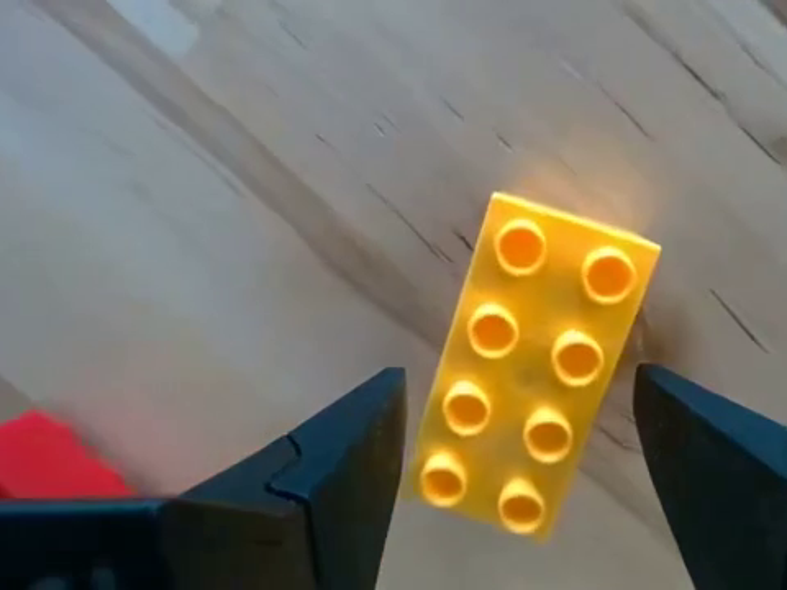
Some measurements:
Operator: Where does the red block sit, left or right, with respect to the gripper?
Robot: Left.
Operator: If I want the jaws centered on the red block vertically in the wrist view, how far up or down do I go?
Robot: 2.2 centimeters down.
